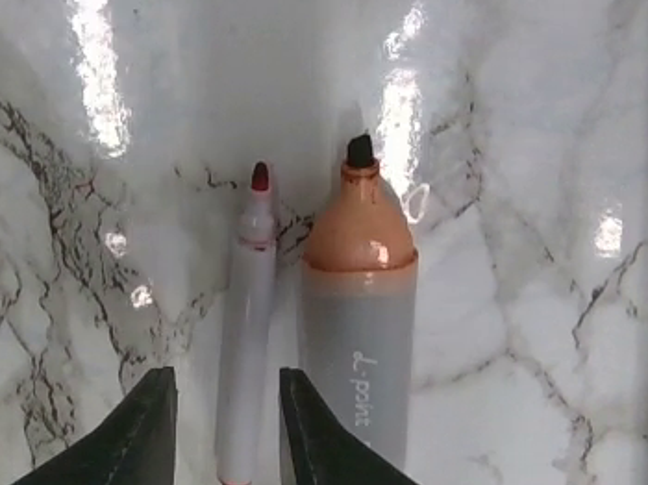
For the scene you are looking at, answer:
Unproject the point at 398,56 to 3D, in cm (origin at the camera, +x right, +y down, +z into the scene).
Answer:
(1.3, -3.4, 13.8)

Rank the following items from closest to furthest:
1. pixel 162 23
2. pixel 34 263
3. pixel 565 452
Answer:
pixel 162 23
pixel 34 263
pixel 565 452

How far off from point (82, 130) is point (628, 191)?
0.362ft

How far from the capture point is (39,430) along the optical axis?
177mm

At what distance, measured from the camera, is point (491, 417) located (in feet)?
0.596

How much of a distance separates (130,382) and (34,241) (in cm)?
4.2

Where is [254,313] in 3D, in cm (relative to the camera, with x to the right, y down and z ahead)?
(-1.5, 1.6, 15.9)

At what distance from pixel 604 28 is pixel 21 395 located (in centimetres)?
15.0

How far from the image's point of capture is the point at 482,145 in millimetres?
147

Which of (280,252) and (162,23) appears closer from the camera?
(162,23)

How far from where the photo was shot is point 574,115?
0.145 metres

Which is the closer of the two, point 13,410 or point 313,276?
point 313,276

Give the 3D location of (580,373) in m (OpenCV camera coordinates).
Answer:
(0.060, 0.031, 0.176)

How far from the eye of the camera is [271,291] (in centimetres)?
15.8

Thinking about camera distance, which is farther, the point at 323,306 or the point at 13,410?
the point at 13,410

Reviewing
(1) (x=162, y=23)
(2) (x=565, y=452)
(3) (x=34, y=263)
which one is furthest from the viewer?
(2) (x=565, y=452)

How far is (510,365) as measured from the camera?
174 mm

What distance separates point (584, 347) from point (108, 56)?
0.122 m

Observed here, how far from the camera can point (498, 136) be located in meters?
0.146

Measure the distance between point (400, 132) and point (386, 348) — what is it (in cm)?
4.5

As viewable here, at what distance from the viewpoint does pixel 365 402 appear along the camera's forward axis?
160 millimetres

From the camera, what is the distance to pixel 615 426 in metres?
0.185

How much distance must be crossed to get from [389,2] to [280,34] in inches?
0.79
